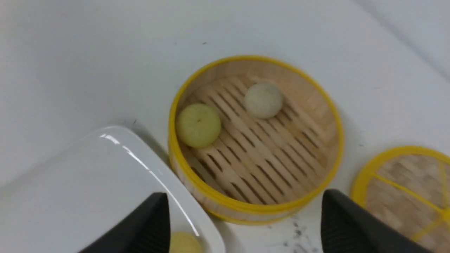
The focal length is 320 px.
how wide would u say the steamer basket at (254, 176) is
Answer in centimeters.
22.3 cm
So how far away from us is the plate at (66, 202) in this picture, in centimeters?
37.4 cm
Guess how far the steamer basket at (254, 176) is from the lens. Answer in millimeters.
400 mm
